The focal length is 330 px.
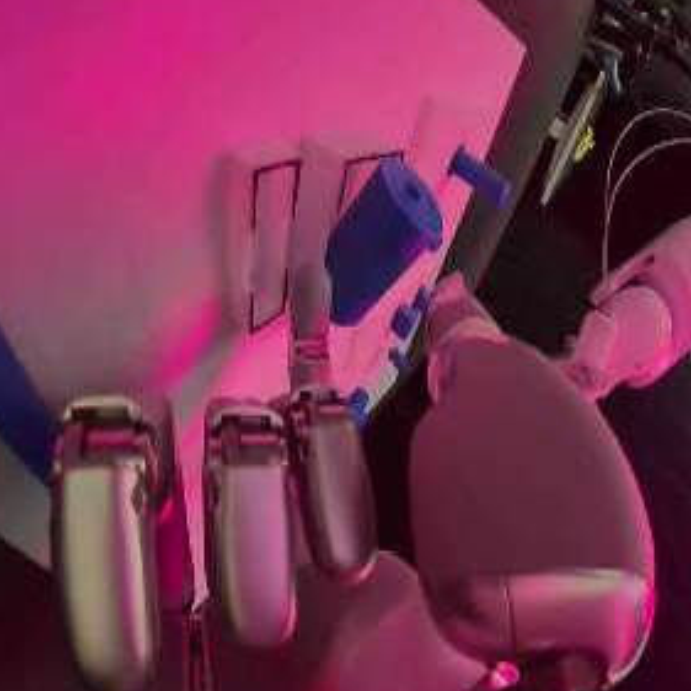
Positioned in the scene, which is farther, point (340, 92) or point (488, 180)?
point (488, 180)

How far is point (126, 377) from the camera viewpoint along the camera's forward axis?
0.101 meters

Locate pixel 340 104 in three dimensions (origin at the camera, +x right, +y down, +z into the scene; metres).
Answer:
(-0.003, -0.075, 0.117)

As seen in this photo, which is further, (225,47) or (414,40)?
(414,40)

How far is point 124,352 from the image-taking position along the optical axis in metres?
0.096

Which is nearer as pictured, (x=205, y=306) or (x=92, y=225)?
(x=92, y=225)

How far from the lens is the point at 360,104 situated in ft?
0.409

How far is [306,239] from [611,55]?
1.449 metres

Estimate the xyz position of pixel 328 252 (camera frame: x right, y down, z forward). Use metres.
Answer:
(-0.007, -0.030, 0.131)

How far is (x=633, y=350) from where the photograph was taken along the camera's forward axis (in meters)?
0.257

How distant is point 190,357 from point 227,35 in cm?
9.2

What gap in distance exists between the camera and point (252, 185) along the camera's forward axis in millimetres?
92

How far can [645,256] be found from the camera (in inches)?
10.93

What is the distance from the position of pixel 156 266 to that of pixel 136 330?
1.9 centimetres

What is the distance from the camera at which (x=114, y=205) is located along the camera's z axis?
0.072m

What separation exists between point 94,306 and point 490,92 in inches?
10.64

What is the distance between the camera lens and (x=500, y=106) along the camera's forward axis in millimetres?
244

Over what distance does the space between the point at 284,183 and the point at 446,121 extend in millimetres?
137

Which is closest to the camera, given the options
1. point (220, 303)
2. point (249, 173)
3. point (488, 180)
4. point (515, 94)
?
point (249, 173)

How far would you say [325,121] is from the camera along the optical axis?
0.116 metres

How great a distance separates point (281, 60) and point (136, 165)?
0.164 ft

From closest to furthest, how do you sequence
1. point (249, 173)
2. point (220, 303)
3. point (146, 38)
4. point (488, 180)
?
1. point (146, 38)
2. point (249, 173)
3. point (220, 303)
4. point (488, 180)

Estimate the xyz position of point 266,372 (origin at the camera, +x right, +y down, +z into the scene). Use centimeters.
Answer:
(-4.2, 1.1, 17.5)
